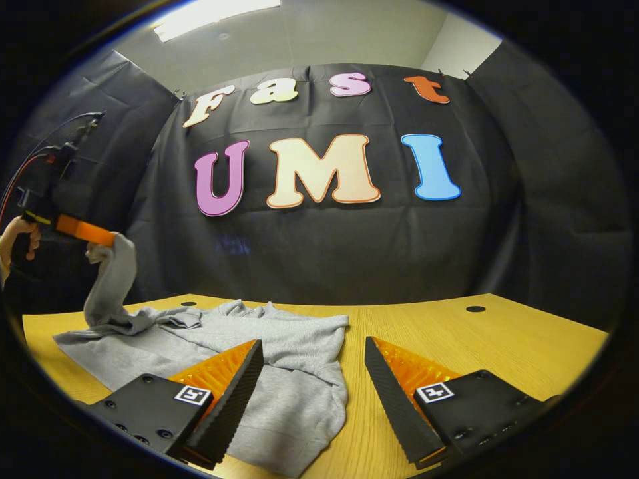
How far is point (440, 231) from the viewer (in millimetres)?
595

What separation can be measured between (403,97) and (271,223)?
81.3 cm

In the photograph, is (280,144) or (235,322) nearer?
(235,322)

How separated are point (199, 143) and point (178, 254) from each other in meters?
0.57

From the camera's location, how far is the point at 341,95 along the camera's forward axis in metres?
0.71

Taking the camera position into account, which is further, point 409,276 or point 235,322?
point 409,276

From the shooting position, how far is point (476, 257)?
1.877 ft

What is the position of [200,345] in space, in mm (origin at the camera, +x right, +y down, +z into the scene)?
(-207, 208, 286)

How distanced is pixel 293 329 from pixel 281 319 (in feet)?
0.26

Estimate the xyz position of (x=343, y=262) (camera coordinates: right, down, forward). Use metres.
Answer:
(0.071, 0.078, 0.639)

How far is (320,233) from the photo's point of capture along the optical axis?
653 mm

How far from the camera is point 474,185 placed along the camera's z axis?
58.2 centimetres

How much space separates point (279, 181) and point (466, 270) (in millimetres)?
708

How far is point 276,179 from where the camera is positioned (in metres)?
0.69

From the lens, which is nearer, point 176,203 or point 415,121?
point 415,121

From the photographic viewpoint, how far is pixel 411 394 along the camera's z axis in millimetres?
60

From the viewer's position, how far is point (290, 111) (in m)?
0.72

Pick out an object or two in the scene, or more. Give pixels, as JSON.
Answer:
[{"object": "sleeve", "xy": [112, 279]}]
